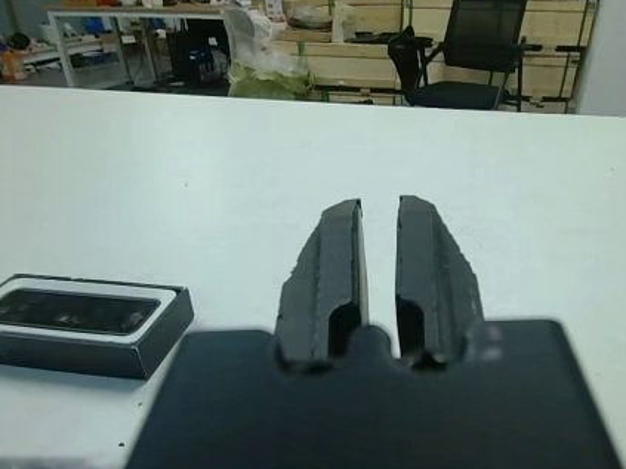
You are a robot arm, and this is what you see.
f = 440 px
<question>How far off is the surface at [425, 54] from whoever took this picture in meters?</question>
<answer>2.41</answer>
<question>So how far away from us is the surface at [213, 209] in this picture in meters?</question>
<answer>0.39</answer>
<question>Estimate how far from the lens the surface at [268, 51] is. Give it in meters.</question>
<answer>2.63</answer>
<question>What depth does the camera see the surface at [302, 206] at in meters?</question>
<answer>0.39</answer>
<question>Need depth of the surface at [540, 5] from the camera. Give it in meters.</question>
<answer>2.34</answer>
